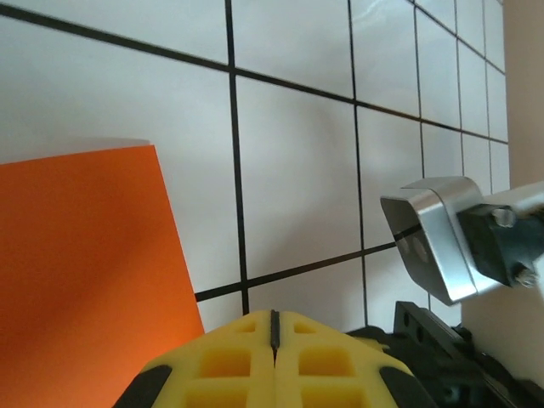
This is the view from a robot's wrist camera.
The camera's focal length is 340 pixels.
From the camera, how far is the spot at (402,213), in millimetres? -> 126
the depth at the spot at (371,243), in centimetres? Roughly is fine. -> 23
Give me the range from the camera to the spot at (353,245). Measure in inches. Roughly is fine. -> 9
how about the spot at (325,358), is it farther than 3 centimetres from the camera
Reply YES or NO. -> YES
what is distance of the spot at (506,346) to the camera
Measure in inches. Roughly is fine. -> 5
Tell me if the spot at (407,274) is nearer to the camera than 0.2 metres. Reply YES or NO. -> NO
